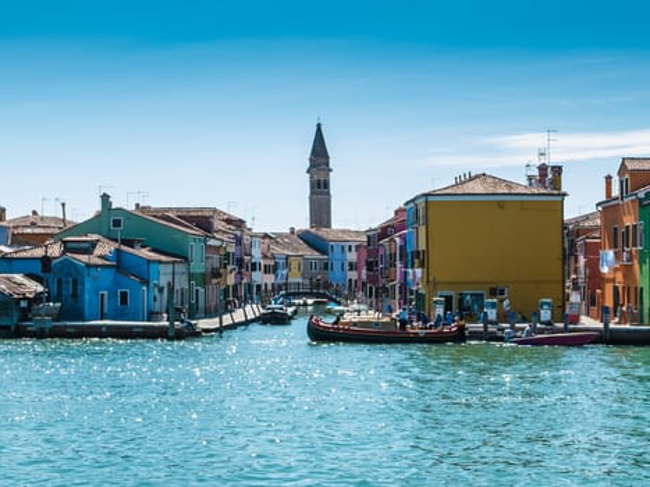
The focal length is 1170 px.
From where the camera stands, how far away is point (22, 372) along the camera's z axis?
40.3m

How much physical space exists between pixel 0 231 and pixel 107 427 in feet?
170

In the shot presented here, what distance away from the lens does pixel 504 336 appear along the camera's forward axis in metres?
52.4

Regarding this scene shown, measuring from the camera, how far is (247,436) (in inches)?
1090

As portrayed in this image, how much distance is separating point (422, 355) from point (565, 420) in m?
17.2

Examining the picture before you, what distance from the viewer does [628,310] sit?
2193 inches

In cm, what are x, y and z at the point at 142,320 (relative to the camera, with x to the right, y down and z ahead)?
(-940, 398, 6044)

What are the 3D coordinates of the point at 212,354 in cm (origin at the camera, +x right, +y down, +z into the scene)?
(-465, 456, 4833)

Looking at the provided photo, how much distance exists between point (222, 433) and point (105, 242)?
36.5 m

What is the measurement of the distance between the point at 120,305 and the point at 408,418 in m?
32.1

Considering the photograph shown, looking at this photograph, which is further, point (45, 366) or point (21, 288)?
point (21, 288)

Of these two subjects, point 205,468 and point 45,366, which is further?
point 45,366

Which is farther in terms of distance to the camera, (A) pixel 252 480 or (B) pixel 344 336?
(B) pixel 344 336

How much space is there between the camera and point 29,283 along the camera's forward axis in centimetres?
5746

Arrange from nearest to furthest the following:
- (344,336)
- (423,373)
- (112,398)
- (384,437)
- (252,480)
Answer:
(252,480)
(384,437)
(112,398)
(423,373)
(344,336)

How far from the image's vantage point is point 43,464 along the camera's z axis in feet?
80.1

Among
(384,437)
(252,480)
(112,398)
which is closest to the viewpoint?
(252,480)

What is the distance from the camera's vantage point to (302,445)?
2637cm

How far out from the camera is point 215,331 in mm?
60623

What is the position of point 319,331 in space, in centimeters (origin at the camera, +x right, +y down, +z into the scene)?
(-26, 408, 5407)

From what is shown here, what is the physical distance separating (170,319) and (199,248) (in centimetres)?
1941

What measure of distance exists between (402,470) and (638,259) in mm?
33721

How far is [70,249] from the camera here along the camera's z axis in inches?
2424
